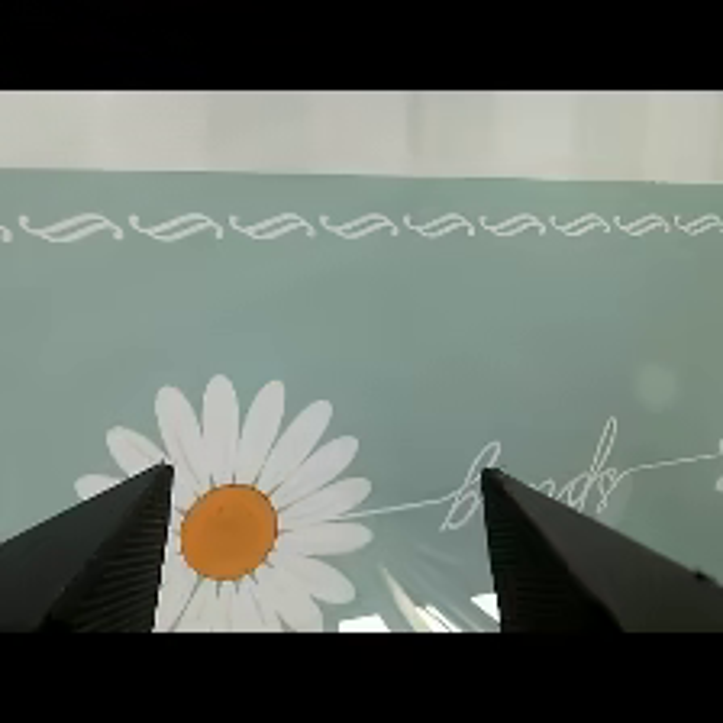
1. Which is at a greater distance from the camera, the point at (660, 259) or the point at (75, 266)?
Checking the point at (660, 259) against the point at (75, 266), the farther from the camera turns out to be the point at (660, 259).
2. Based on this photo, what's the distance between the point at (660, 259) and the point at (75, 266)? Give it in m.
The estimated distance from the point at (75, 266) to the point at (660, 259) is 0.259 m.
3. How distant is the point at (472, 453) from the point at (537, 324)? Give it in m.
The direct distance between the point at (537, 324) and the point at (472, 453) works out to 0.063 m.
4. Depth reading at the point at (150, 204)? Give it in m.
The point at (150, 204) has a depth from the camera of 0.266 m.
5. In this picture, how far from the camera is the point at (450, 550)? Give it in m.
The distance from the camera to the point at (450, 550) is 0.341 m.
6. Camera-to-point at (472, 453) range? Give it in m.
The distance from the camera to the point at (472, 453) comes out to 0.337 m.
